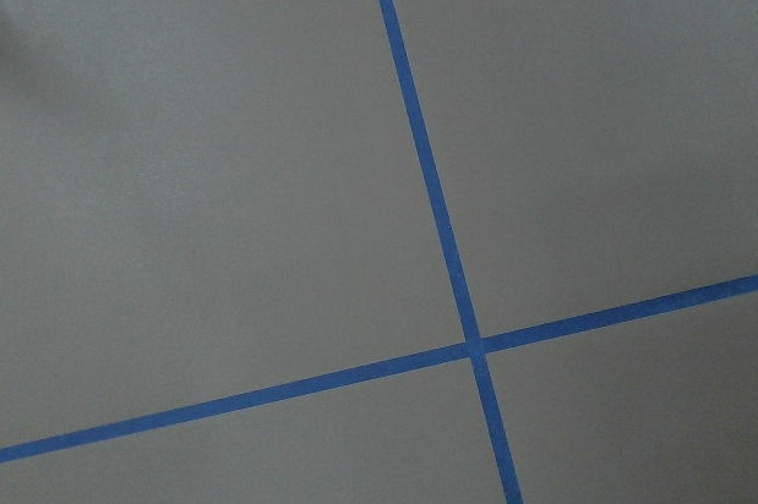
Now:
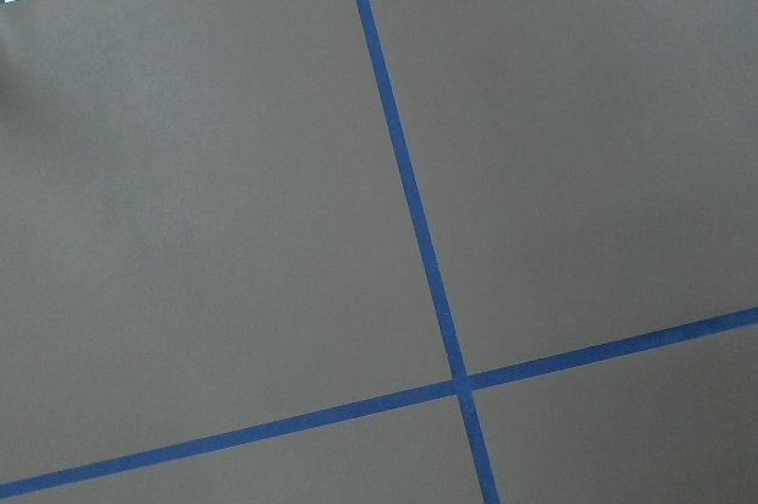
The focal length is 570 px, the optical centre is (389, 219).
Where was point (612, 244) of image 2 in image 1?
[632, 203]
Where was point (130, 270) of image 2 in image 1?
[133, 231]
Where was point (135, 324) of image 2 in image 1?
[138, 286]
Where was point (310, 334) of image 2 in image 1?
[319, 296]
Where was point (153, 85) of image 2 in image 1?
[157, 41]
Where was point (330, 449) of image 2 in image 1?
[339, 412]
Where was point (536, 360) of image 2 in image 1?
[553, 322]
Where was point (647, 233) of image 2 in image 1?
[668, 192]
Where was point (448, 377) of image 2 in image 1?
[461, 339]
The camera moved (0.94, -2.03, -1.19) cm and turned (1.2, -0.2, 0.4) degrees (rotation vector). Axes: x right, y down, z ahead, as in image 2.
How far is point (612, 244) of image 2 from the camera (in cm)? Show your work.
Match in image 1: (632, 203)
Lens distortion: small
With the camera's turn undone = (632, 203) rotated by (-1.2, 0.2, -0.4) degrees = (634, 213)
Shift in y = 213 - 244 = -31 px
Pixels from centre = 213 - 219 = -6 px
Depth = (focal length * move down - pixels from centre * move ahead) / shift = (570 * (-2.03) - (-6) * (-1.19)) / (-31) = (-1157.1 - 7.14) / (-31) = -1164.24 / (-31) = 37.6 cm
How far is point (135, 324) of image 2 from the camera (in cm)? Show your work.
Match in image 1: (138, 286)
Lens distortion: small
With the camera's turn undone = (138, 286) rotated by (-1.2, 0.2, -0.4) degrees = (140, 300)
Shift in y = 300 - 324 = -24 px
Pixels from centre = 300 - 219 = 81 px
Depth = (focal length * move down - pixels from centre * move ahead) / shift = (570 * (-2.03) - 81 * (-1.19)) / (-24) = (-1157.1 - (-96.39)) / (-24) = -1060.71 / (-24) = 44.2 cm
